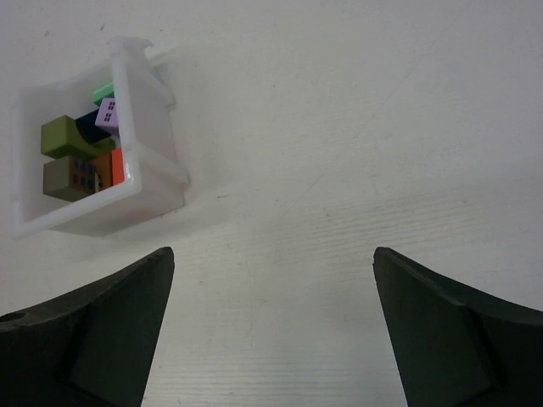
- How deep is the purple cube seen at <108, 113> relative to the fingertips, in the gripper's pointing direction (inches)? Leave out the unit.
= 7.6
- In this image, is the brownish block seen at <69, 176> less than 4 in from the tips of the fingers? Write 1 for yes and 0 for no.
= 0
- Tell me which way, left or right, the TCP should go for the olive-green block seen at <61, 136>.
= left
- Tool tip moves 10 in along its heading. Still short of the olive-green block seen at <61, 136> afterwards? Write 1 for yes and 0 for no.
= 0
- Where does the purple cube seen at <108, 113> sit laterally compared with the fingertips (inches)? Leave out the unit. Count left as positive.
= 6.4
